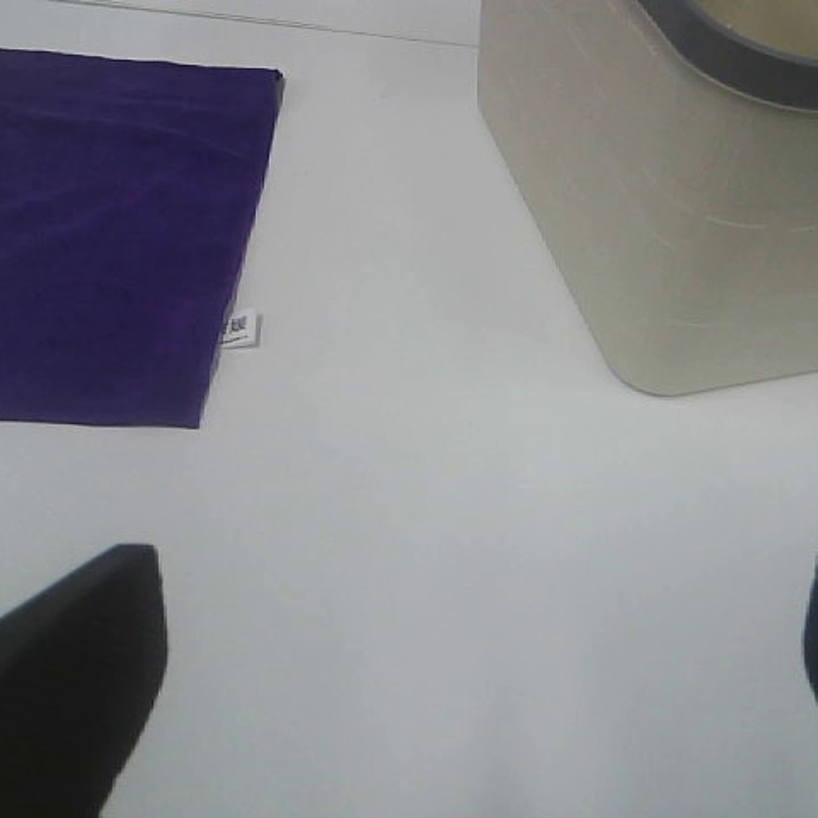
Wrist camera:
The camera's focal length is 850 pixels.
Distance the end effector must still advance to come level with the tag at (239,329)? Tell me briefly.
34.2 centimetres from the fingertips.
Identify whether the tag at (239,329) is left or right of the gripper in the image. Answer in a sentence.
For the tag at (239,329), it's left.
